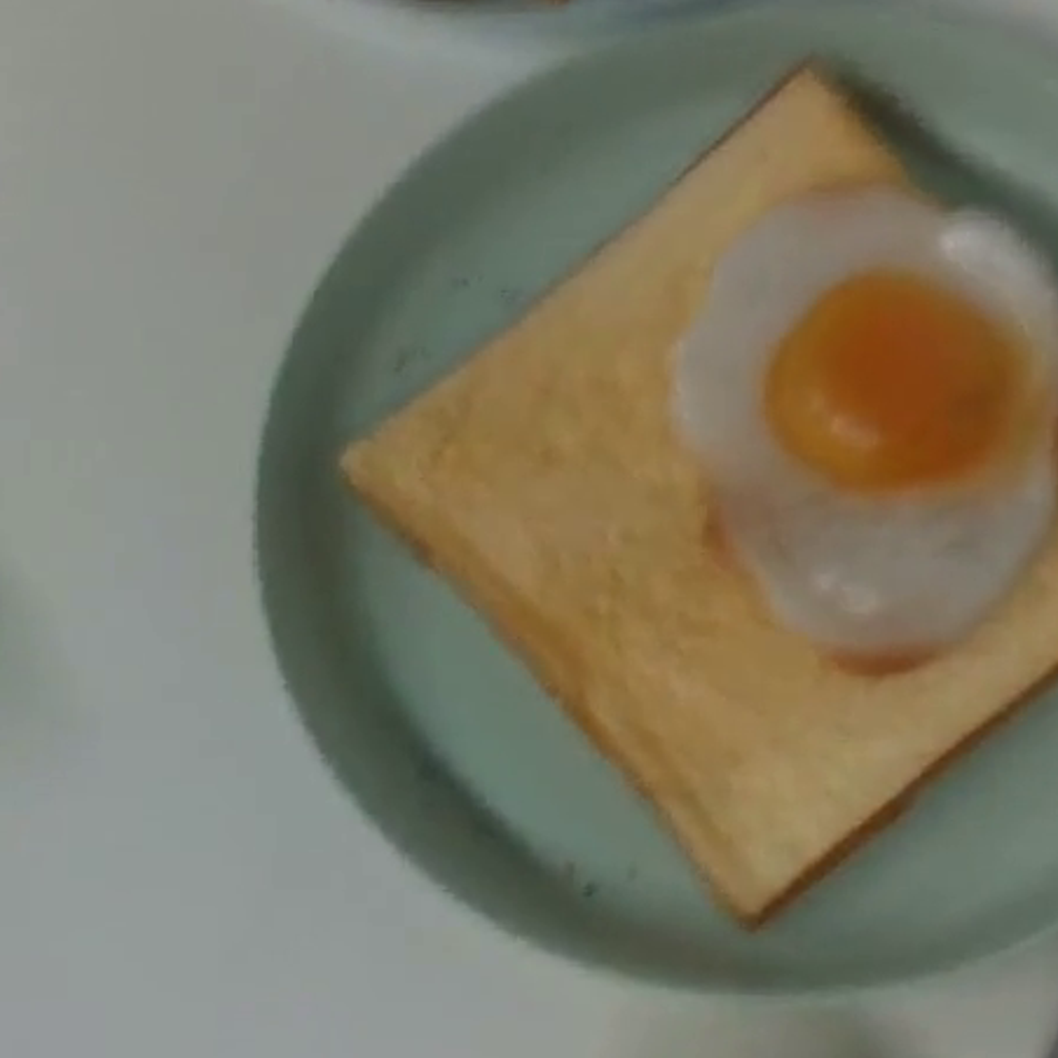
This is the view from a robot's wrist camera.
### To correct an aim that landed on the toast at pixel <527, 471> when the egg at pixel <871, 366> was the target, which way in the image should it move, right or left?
Right.

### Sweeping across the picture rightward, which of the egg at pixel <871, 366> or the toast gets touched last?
The egg.

